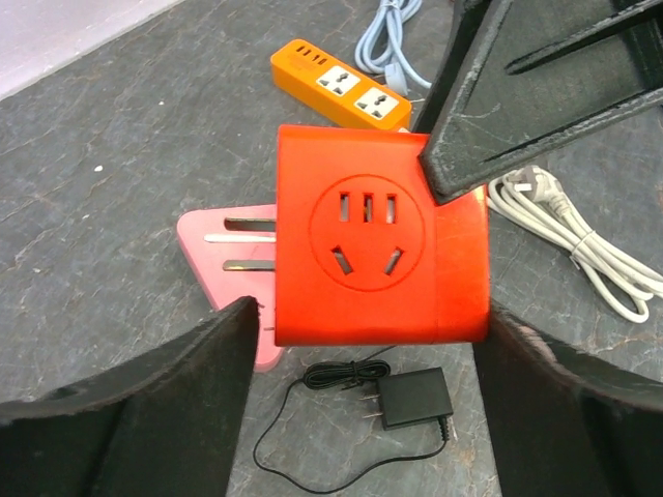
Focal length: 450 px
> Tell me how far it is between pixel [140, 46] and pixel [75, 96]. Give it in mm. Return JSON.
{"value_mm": 98}
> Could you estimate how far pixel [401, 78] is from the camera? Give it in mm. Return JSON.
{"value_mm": 467}
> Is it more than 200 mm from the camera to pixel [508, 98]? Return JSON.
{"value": false}
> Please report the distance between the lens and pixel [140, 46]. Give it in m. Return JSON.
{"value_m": 0.536}
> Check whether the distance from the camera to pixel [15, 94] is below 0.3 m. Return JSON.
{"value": false}
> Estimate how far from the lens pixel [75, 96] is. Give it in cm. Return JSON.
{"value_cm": 49.5}
